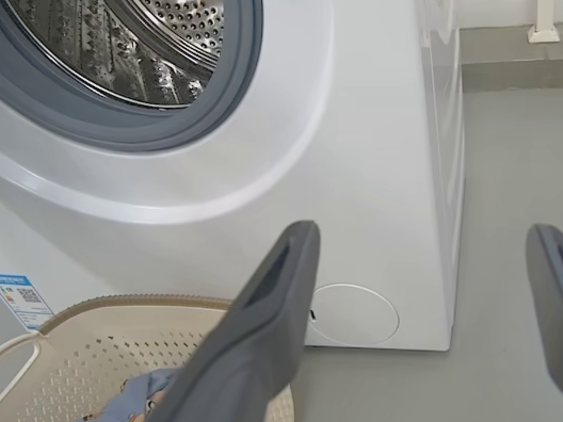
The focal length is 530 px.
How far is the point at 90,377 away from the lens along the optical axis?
2.136 ft

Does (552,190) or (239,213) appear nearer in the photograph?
(239,213)

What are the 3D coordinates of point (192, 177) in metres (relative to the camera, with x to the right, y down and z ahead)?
(-0.085, -0.034, 0.551)

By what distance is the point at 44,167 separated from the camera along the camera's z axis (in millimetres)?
601

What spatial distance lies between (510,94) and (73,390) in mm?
922

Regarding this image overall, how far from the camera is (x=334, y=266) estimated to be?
1.784ft

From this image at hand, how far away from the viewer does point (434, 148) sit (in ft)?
1.439

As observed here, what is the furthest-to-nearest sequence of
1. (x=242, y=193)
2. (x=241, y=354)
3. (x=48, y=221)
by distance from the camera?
(x=48, y=221) → (x=242, y=193) → (x=241, y=354)

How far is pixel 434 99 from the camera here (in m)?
0.427

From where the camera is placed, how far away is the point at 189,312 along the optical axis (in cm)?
60.7

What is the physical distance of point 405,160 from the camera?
435 millimetres

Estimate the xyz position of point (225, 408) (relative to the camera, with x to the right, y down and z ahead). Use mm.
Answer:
(-6, 24, 70)

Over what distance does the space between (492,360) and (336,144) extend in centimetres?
32.3

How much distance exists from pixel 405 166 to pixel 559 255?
0.360 meters

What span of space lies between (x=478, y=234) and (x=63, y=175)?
1.726 ft

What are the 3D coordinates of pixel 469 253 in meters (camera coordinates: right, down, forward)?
(0.259, 0.062, 0.720)

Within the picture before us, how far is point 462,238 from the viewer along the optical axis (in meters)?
0.745

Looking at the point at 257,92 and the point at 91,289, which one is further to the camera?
the point at 91,289

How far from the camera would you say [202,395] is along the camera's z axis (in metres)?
0.071

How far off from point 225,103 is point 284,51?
0.079 meters

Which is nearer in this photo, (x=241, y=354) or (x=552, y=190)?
(x=241, y=354)

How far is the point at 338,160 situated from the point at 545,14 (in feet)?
2.755

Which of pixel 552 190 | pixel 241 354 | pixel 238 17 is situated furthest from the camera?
pixel 552 190
